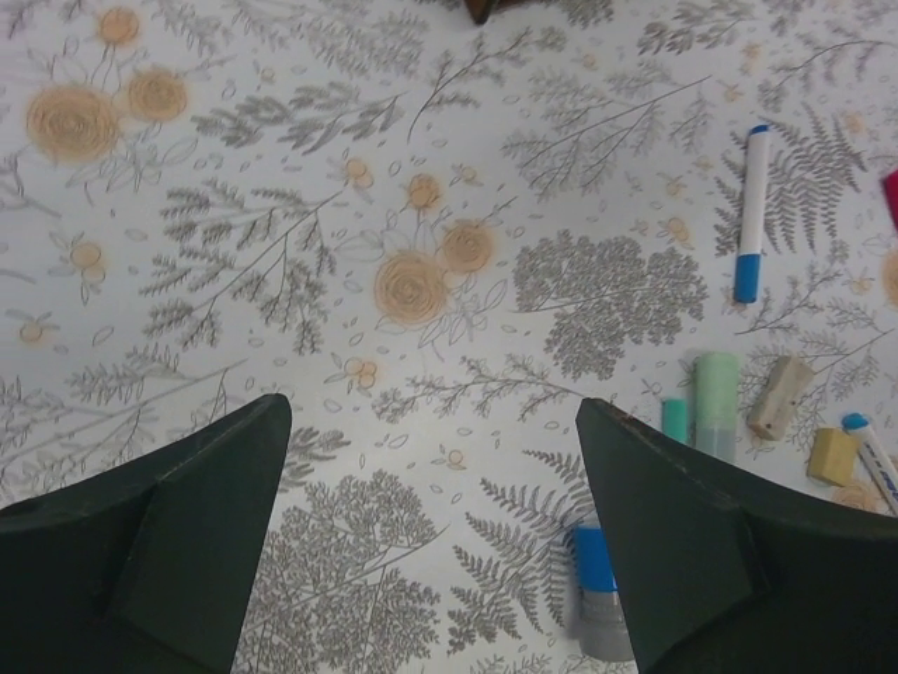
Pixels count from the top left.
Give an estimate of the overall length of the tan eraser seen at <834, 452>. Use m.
Estimated 0.035 m.
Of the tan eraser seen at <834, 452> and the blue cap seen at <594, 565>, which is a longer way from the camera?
The tan eraser.
